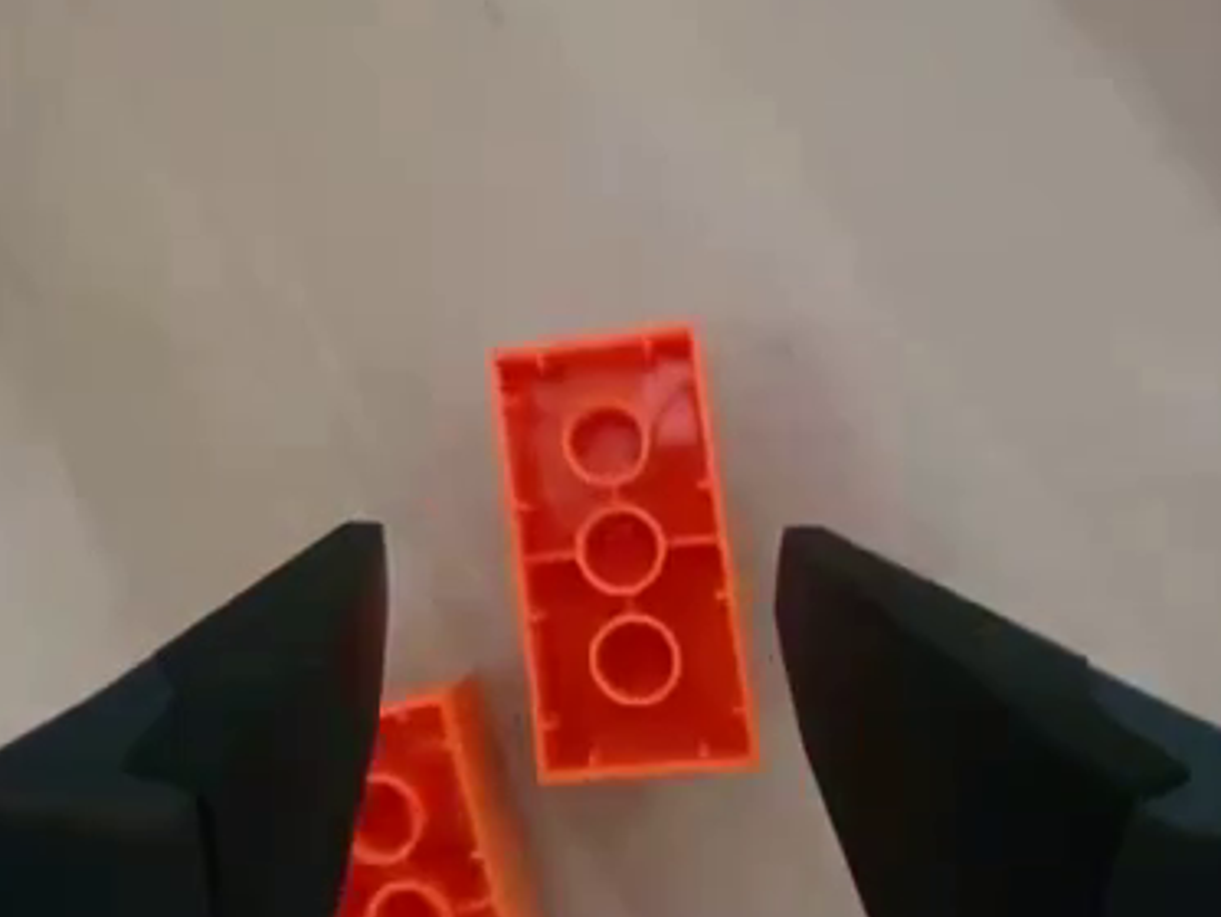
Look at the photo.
(1) Give me the width of the red block at (633,646), please. No need to be exact.
Solution: 3 cm
(2) What's the depth to the red block at (633,646)?
a) 15 cm
b) 28 cm
Solution: a) 15 cm
(3) How long is the red block at (633,646) physically?
a) 6 cm
b) 3 cm
c) 2 cm
Solution: a) 6 cm
